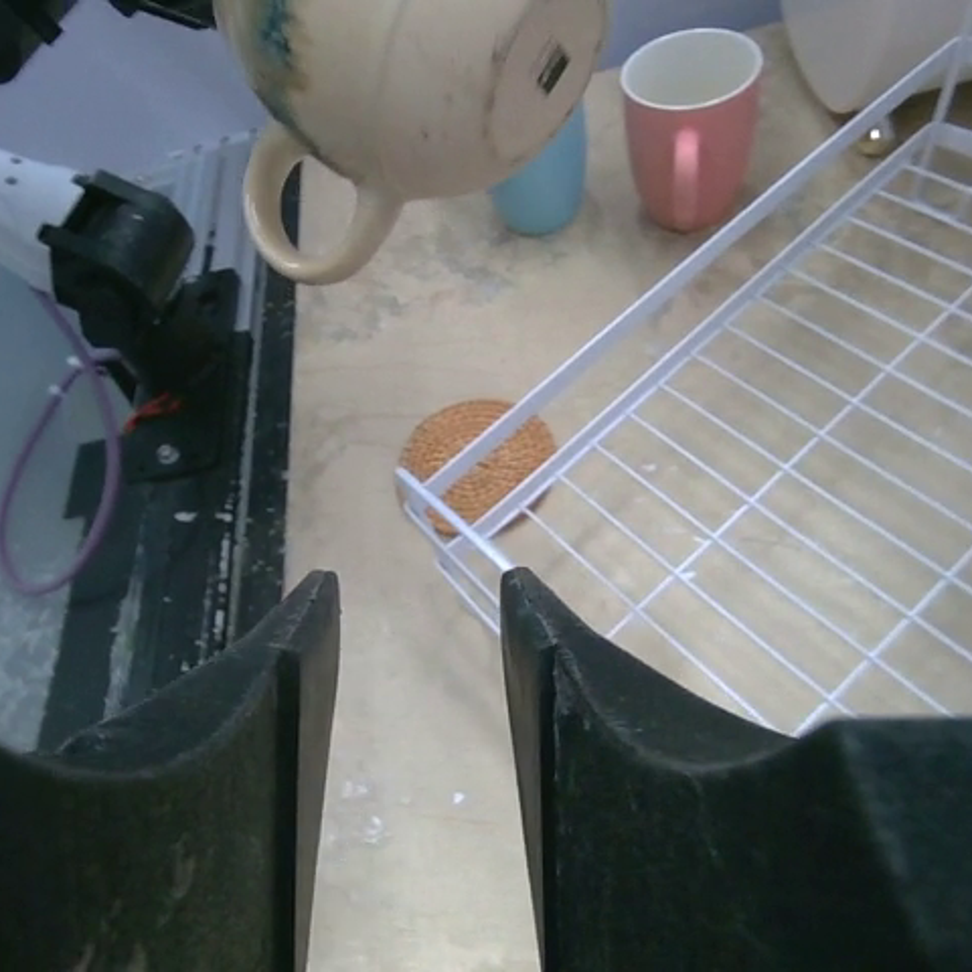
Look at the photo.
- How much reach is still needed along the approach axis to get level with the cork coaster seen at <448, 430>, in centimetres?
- Still 27cm.
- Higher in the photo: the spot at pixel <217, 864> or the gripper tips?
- In the photo, the gripper tips appear higher than the spot at pixel <217, 864>.
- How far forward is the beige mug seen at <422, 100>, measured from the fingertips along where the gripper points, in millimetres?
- Roughly 124mm ahead of the tips.
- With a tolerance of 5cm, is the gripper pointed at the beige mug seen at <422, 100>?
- Yes
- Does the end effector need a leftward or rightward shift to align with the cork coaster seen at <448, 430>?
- Right!
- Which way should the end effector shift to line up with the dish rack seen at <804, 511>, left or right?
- That's right.
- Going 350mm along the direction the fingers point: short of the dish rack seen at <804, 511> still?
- No
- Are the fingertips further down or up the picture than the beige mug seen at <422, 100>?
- In the picture, the fingertips appear further down.
